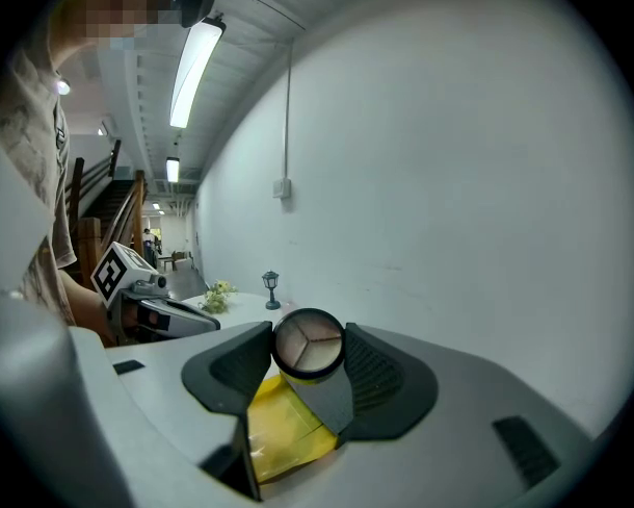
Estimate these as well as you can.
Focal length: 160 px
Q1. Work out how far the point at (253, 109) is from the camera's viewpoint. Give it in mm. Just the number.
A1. 954

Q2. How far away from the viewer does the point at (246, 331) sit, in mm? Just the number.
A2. 86

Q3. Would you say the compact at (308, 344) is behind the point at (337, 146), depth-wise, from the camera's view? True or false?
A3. False

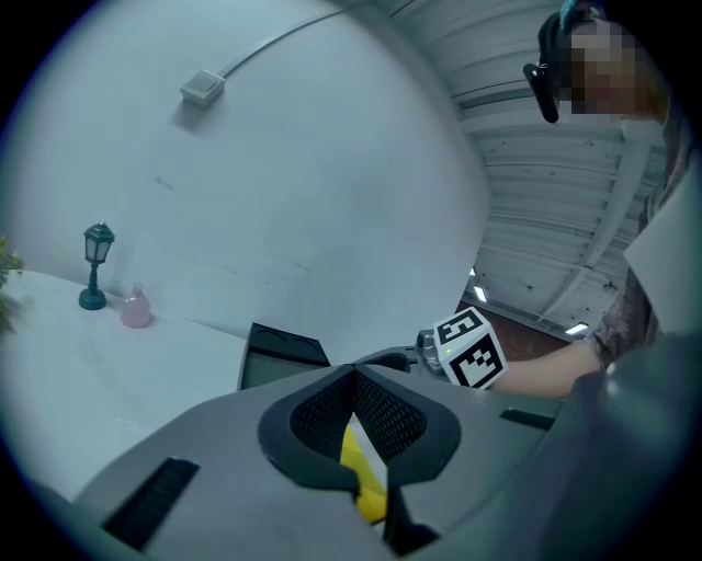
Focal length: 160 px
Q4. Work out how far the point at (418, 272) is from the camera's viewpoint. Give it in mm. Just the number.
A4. 862

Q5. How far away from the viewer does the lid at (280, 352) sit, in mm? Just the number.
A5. 348

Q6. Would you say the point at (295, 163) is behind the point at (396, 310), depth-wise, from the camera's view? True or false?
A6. False

